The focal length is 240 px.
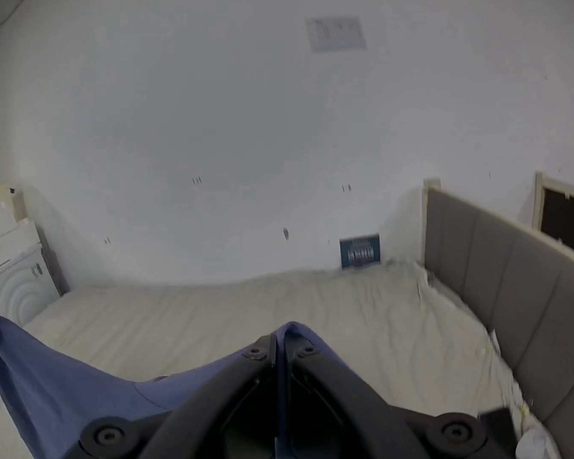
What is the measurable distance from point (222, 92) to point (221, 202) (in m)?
0.462

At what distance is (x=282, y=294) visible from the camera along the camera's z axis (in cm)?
89.6

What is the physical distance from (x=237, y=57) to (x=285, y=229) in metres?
0.752

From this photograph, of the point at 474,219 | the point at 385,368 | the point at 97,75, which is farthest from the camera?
the point at 97,75

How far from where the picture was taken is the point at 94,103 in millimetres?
857

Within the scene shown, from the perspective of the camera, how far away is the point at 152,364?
587mm

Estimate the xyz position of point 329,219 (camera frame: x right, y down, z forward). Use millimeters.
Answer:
(177, -40, 1000)

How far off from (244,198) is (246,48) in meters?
0.629

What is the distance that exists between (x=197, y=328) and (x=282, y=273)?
1.457 feet

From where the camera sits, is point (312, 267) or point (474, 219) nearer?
point (474, 219)

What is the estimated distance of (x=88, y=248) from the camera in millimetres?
1125

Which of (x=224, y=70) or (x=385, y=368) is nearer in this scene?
(x=385, y=368)

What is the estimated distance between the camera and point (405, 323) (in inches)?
23.80

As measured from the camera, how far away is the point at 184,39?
770mm

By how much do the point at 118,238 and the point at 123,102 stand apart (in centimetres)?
69.1

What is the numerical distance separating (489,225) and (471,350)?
31.6 centimetres

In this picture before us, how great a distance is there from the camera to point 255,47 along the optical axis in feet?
2.584

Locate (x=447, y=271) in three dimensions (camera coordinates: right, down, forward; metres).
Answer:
(0.543, 0.142, 0.697)

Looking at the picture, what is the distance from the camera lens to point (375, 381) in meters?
0.458

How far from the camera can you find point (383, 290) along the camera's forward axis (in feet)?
2.600

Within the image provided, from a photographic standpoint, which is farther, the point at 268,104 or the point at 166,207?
the point at 166,207

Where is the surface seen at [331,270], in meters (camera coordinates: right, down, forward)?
(0.193, 0.176, 1.029)

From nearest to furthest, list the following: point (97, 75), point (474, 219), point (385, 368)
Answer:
point (385, 368) < point (474, 219) < point (97, 75)
